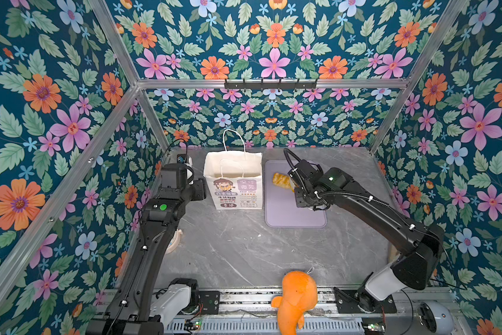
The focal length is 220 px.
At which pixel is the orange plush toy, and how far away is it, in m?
(300, 290), 0.699 m
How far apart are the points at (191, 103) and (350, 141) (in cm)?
88.0
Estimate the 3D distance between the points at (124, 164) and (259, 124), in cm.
65.4
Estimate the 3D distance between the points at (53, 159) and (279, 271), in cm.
80.6
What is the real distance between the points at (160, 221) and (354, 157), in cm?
104.6
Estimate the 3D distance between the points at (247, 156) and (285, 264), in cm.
44.8
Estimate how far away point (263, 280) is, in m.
0.813
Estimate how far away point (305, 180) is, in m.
0.581
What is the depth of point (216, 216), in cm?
98.0
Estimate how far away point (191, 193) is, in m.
0.634
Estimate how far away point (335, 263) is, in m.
0.847
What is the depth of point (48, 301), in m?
0.583
